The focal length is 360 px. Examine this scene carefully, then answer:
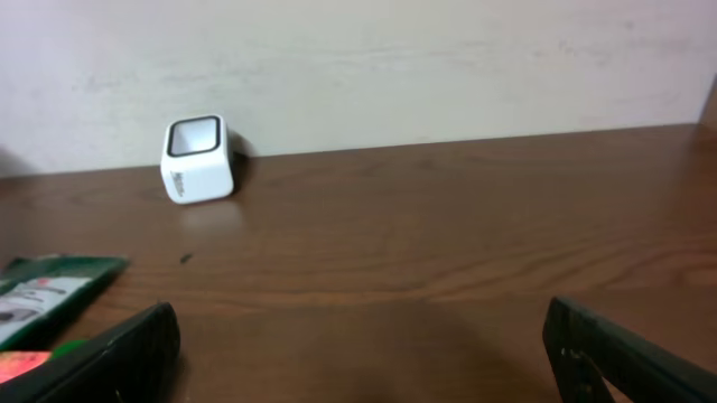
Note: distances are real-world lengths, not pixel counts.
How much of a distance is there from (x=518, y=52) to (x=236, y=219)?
46.9 cm

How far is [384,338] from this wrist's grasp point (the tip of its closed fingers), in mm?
207

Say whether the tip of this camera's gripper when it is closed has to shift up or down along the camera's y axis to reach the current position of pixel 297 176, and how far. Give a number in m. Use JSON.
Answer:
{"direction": "up", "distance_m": 0.070}

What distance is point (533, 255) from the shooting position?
0.35 meters

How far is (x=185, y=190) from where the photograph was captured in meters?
0.49

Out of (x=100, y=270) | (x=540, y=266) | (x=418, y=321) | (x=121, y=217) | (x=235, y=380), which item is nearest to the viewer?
(x=235, y=380)

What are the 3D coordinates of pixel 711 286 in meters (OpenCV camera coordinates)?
(0.299, 0.072, 0.302)

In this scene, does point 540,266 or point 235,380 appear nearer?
point 235,380

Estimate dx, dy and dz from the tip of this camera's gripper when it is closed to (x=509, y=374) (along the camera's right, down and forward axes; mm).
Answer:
(107, 87, 157)

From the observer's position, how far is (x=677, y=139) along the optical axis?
540 mm

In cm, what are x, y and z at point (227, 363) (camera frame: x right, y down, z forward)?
(-9.9, 12.7, 28.0)

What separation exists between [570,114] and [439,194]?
30.1 centimetres

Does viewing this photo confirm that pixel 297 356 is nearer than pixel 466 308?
Yes

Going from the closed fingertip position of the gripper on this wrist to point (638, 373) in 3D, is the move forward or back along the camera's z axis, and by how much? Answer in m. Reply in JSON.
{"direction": "back", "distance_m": 0.031}

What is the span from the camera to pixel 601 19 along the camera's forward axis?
514mm

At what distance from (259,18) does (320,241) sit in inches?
13.42

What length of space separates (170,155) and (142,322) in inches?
18.24

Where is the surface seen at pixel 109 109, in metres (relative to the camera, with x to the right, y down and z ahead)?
(-0.400, -0.147, 0.585)

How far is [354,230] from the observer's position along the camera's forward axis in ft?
1.36

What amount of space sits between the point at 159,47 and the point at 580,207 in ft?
2.00

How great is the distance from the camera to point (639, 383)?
0.208 ft

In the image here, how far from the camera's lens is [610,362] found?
0.232ft

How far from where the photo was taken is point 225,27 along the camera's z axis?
52.4 cm

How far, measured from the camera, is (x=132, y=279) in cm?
37.7

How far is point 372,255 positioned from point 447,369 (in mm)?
140

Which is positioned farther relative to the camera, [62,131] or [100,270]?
[62,131]

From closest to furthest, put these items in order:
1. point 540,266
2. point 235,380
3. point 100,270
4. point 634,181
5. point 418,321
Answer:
point 235,380 → point 418,321 → point 540,266 → point 100,270 → point 634,181
